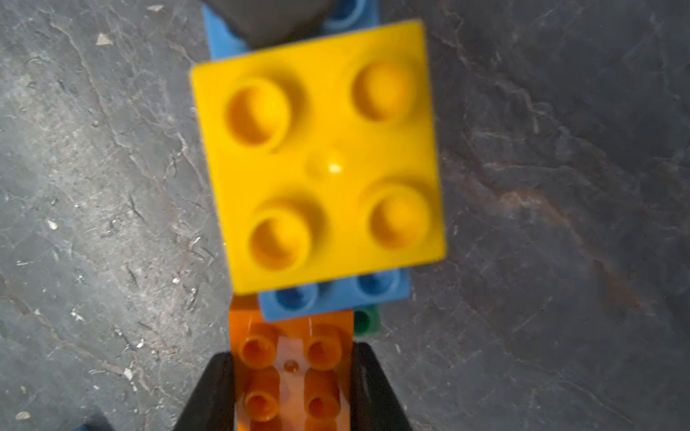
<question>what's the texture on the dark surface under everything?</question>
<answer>Rough, stone-like, with cracks and pale flecks</answer>
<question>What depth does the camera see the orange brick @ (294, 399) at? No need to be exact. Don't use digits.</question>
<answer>four inches</answer>
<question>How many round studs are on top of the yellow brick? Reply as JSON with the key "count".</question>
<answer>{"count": 4}</answer>
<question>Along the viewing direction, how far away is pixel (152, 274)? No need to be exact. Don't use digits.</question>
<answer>six inches</answer>
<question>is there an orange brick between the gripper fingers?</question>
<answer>Yes, there is</answer>
